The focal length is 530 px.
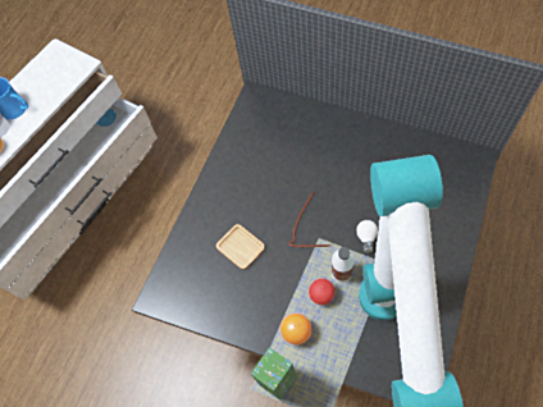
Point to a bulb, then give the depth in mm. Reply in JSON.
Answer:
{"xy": [368, 234], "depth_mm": 1439}

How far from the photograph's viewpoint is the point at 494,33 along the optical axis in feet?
8.509

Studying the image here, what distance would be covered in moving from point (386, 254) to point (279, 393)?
0.424 m

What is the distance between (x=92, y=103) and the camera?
74.78 inches

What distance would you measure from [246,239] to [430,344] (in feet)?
2.322

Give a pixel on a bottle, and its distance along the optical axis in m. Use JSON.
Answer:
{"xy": [342, 265], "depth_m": 1.332}

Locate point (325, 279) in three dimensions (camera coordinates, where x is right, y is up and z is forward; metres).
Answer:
(0.147, -0.202, 1.390)

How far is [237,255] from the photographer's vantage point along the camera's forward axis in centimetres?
149.9

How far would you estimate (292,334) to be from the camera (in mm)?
1320

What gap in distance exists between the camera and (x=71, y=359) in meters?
2.065

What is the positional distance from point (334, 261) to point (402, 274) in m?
0.416

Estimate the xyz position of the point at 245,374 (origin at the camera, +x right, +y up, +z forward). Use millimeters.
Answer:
(-91, -635, 1975)

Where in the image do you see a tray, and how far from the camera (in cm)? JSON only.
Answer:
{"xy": [240, 247], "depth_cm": 150.8}

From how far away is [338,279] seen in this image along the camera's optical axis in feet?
4.650

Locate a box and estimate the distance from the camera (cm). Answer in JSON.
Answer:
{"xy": [274, 374], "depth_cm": 115.5}

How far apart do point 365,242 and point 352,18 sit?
59.2cm

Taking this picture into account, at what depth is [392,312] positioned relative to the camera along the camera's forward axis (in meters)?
1.352

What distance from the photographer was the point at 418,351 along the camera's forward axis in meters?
0.924
